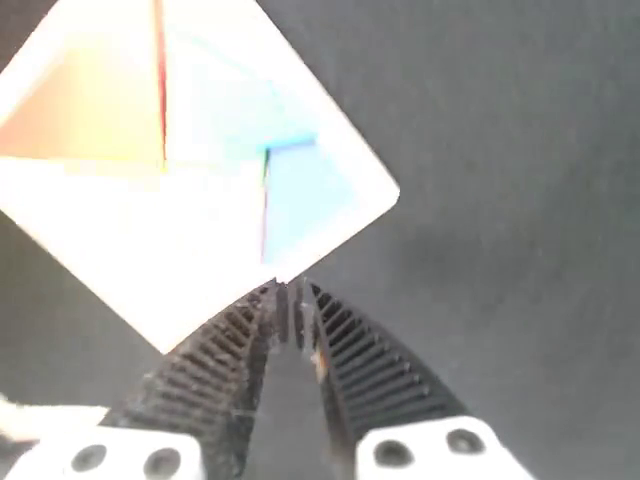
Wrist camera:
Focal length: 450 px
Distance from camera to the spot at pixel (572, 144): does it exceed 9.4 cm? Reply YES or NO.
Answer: YES
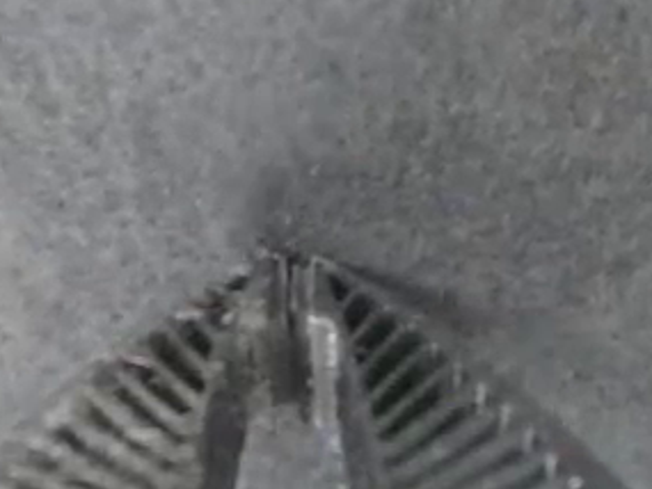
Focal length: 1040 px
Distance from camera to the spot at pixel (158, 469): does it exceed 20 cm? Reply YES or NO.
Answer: NO
